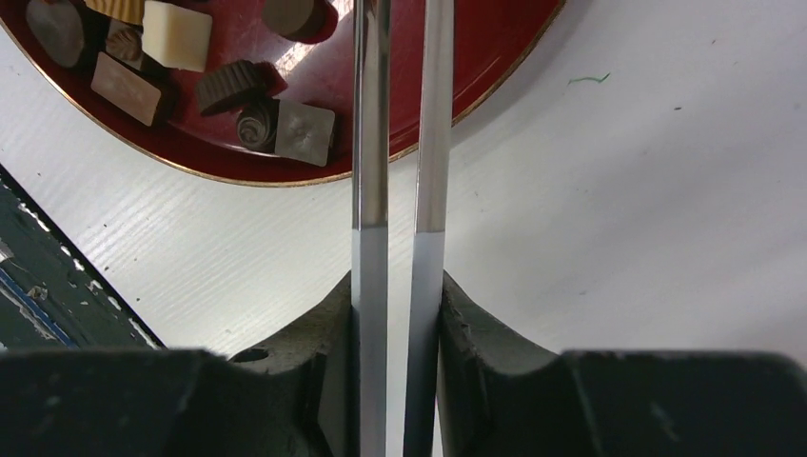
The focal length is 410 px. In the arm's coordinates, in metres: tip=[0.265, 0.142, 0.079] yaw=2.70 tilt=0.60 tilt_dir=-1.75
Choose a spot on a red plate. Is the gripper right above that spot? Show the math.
Red plate: pixel (500, 26)
Spot straight below the gripper: (422, 219)
Error right in the picture ≈ 0.034 m
Error up in the picture ≈ 0.092 m
Picture right, in the arm's axes = (cos(yaw), sin(yaw)) = (cos(2.70), sin(2.70)) = (-0.904, 0.427)
Picture up, in the arm's axes = (-sin(yaw), cos(yaw)) = (-0.427, -0.904)
Move = error right × picture right + error up × picture up = 0.034 × (-0.904, 0.427) + 0.092 × (-0.427, -0.904) = (-0.070, -0.069) m
Goal = tip + move = (0.265, 0.142) + (-0.070, -0.069) = (0.195, 0.073) m
Distance to move = √((-0.070)² + (-0.069)²) = 0.098 m
Lined up (within 0.02 m)? 0.098 ≥ 0.02, so no
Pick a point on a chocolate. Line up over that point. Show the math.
Chocolate: pixel (230, 86)
Spot straight below the gripper: (422, 219)
Error right in the picture ≈ -0.086 m
Error up in the picture ≈ 0.068 m
Picture right, in the arm's axes = (cos(yaw), sin(yaw)) = (cos(2.70), sin(2.70)) = (-0.904, 0.427)
Picture up, in the arm's axes = (-sin(yaw), cos(yaw)) = (-0.427, -0.904)
Move = error right × picture right + error up × picture up = -0.086 × (-0.904, 0.427) + 0.068 × (-0.427, -0.904) = (0.049, -0.098) m
Goal = tip + move = (0.265, 0.142) + (0.049, -0.098) = (0.314, 0.044) m
Distance to move = √(0.049² + (-0.098)²) = 0.110 m
Already lined up (within 0.02 m)? 0.110 ≥ 0.02, so no
